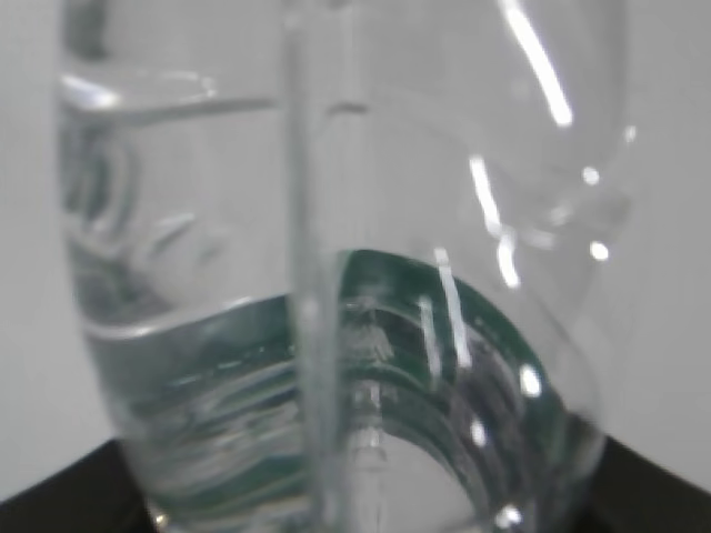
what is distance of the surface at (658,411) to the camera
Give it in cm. 30.6 centimeters
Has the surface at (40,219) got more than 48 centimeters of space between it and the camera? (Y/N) N
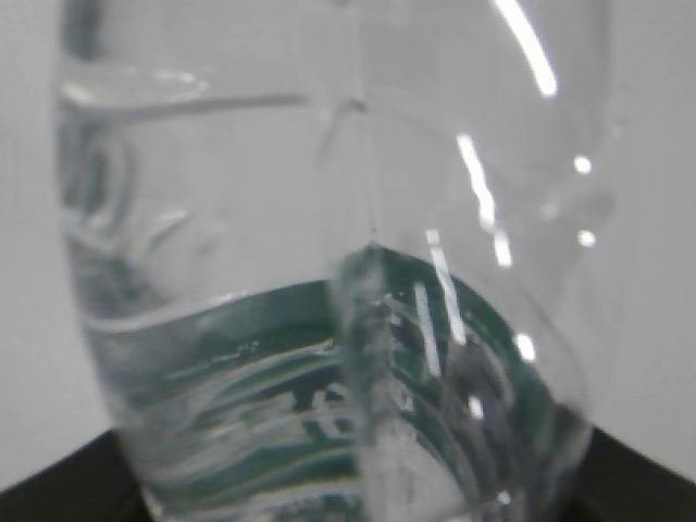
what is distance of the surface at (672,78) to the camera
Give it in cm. 30.3 centimeters
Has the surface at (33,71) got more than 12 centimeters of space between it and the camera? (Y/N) Y
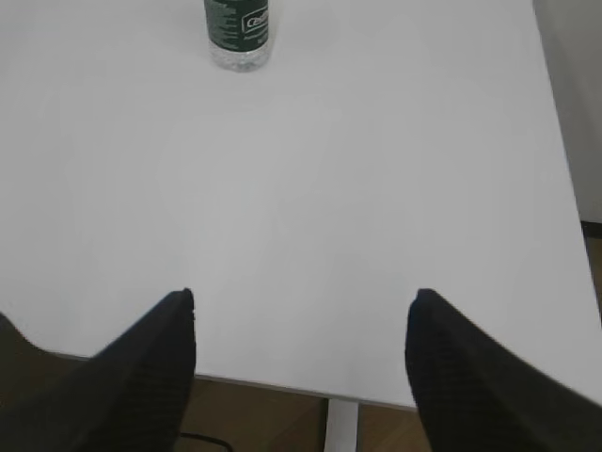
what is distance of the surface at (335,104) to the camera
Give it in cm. 44.3 centimeters
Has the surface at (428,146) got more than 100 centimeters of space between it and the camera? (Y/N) N
